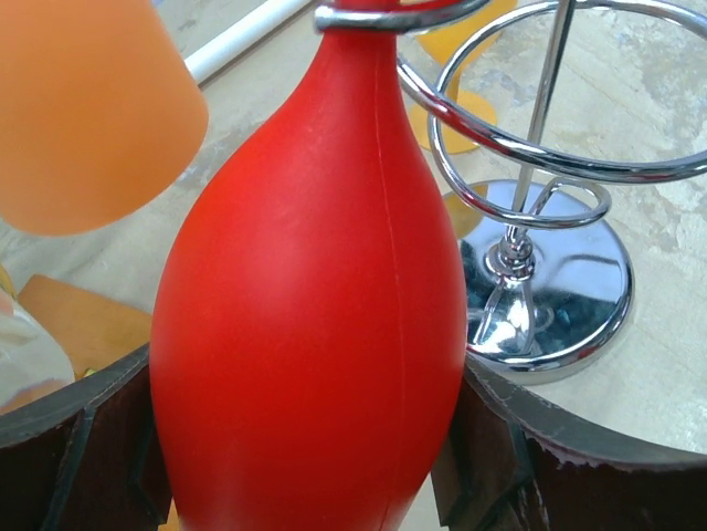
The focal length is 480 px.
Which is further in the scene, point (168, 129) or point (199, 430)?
point (168, 129)

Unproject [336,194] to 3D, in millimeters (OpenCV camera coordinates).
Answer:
(-3, -11, 76)

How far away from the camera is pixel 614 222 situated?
0.339 m

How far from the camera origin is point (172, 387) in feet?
0.282

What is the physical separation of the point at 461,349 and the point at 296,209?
4.3cm

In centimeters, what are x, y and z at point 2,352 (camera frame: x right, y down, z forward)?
(-8.9, 2.2, 11.5)

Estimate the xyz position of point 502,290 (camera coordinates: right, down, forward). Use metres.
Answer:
(0.092, 0.016, 0.301)

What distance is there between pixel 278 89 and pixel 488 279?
0.284m

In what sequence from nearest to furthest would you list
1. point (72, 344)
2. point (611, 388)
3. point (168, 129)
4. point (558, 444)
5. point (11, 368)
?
1. point (558, 444)
2. point (11, 368)
3. point (168, 129)
4. point (611, 388)
5. point (72, 344)

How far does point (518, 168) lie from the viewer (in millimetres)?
374

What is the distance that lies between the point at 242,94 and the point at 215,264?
1.402 ft

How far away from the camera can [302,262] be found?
0.075 metres

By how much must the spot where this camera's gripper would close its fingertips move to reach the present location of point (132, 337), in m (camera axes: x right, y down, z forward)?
(-0.134, 0.023, 0.162)

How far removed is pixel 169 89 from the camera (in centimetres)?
15.3

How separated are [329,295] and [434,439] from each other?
3.9cm

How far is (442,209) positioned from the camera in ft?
0.288

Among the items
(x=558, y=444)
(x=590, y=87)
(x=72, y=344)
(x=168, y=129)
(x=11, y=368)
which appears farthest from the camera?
(x=590, y=87)

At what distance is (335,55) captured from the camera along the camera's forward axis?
0.249 feet

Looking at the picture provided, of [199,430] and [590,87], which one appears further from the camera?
[590,87]

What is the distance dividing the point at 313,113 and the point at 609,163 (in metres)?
0.084

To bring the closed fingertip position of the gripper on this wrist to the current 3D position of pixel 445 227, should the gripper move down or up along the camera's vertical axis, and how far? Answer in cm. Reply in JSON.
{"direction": "up", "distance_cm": 3.2}

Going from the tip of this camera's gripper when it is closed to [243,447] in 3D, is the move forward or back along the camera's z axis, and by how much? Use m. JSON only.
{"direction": "back", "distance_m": 0.067}

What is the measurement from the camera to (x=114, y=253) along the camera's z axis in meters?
0.376

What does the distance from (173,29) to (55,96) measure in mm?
496

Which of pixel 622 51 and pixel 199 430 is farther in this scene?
pixel 622 51

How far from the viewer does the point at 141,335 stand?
31.0 centimetres

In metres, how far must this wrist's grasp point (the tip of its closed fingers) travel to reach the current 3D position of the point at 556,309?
0.198
